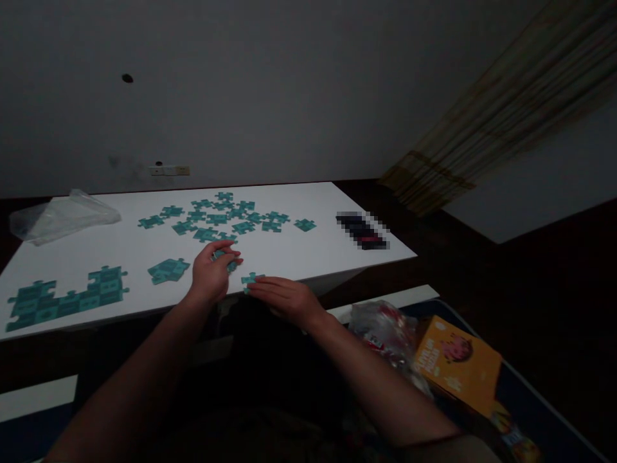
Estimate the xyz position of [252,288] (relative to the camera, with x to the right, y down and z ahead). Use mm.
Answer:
(-110, 148, 376)

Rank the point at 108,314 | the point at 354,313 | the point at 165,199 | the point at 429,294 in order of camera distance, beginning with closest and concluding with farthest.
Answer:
the point at 108,314 → the point at 165,199 → the point at 354,313 → the point at 429,294

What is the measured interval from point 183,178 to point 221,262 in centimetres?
131.6

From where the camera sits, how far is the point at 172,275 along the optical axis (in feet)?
1.113

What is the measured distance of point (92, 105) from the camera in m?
0.830

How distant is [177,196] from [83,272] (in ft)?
1.073

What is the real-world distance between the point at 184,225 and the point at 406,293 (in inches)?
32.45

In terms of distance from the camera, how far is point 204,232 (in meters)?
0.449

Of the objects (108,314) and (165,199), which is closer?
(108,314)

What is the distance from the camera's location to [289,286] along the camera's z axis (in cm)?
37.6

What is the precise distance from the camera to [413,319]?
754 millimetres

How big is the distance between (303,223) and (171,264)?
36.3 centimetres

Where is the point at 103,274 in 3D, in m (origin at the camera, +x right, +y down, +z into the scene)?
(-0.395, 0.112, 0.303)

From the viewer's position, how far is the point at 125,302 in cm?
28.5

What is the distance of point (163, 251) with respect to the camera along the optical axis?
37.6 centimetres

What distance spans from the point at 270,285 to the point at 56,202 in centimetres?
61.6

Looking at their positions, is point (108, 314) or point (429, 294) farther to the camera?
point (429, 294)

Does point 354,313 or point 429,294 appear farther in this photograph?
point 429,294

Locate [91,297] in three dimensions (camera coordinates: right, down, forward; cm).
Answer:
(-38.2, 16.0, 27.3)

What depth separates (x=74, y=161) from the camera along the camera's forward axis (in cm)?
83.4

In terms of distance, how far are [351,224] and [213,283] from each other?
436 millimetres

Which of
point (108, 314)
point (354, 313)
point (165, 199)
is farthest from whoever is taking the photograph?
point (354, 313)

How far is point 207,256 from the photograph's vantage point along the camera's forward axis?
0.333 m
